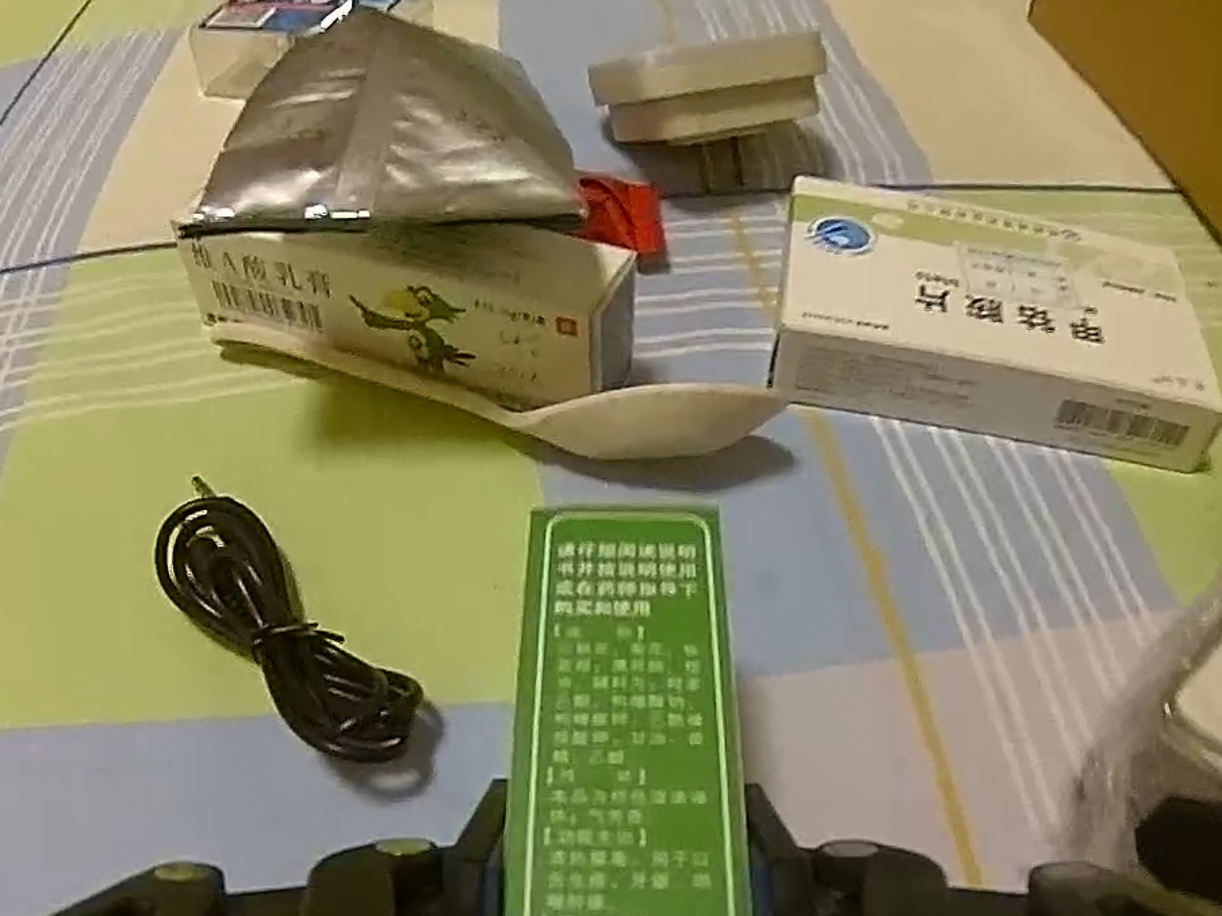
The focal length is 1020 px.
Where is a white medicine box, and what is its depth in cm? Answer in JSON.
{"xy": [1006, 336], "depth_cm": 24.1}
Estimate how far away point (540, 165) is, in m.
0.201
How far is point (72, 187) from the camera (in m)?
0.311
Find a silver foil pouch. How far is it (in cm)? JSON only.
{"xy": [397, 133], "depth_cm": 20.0}
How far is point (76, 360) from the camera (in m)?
0.260
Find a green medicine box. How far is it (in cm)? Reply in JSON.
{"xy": [634, 755], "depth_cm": 13.0}
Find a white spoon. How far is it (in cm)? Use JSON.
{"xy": [640, 417], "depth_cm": 22.8}
